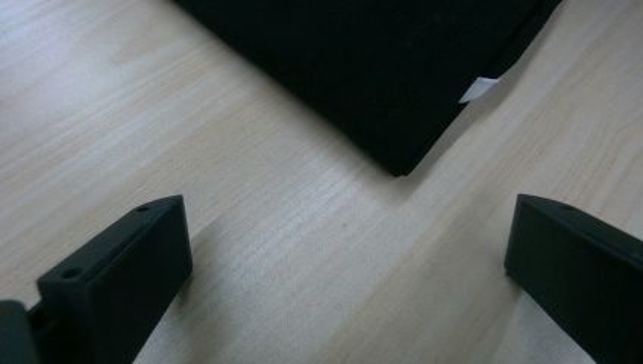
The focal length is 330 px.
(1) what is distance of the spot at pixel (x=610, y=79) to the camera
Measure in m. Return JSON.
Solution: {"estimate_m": 0.138}
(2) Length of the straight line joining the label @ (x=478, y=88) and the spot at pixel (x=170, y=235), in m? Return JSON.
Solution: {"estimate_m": 0.124}
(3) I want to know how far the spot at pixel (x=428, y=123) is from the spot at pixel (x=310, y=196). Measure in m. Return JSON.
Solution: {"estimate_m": 0.054}
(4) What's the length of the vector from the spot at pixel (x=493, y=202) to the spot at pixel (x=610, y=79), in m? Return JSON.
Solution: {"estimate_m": 0.087}
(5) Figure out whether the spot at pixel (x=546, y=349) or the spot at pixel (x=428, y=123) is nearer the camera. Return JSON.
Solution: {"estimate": "spot at pixel (x=546, y=349)"}
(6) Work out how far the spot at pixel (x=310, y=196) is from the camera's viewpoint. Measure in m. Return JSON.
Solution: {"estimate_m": 0.110}
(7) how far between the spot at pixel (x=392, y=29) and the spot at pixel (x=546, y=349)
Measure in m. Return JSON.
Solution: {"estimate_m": 0.132}
